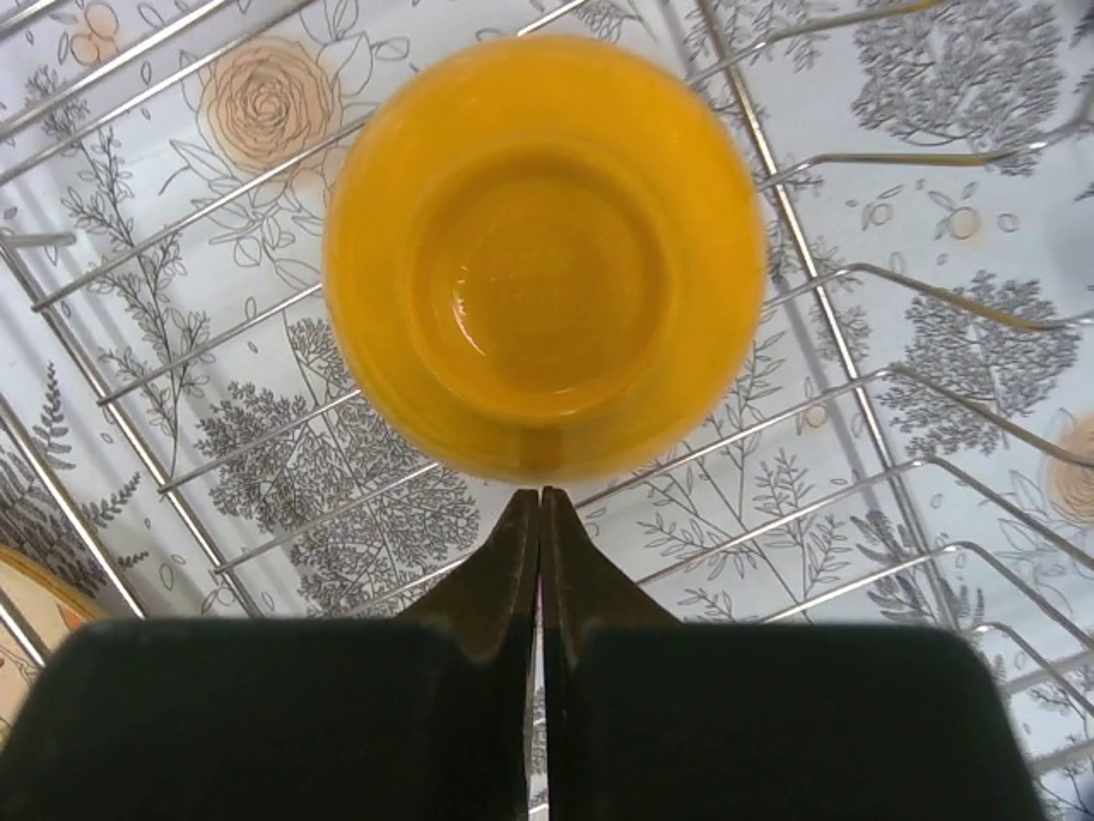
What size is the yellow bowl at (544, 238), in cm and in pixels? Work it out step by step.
True size ≈ 8.3 cm
Edges: (543, 36), (543, 481)
Size in the image = 481 − 36 = 445 px
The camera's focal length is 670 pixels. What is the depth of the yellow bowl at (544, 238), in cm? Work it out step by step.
Depth = focal length × true size ÷ size in the image = 670 × 8.3 ÷ 445 = 12.5 cm
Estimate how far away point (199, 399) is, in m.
0.21
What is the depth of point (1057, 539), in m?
0.23
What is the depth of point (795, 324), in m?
0.21
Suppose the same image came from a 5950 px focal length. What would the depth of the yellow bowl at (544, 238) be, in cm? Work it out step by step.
Depth = focal length × true size ÷ size in the image = 5950 × 8.3 ÷ 445 = 111.0 cm
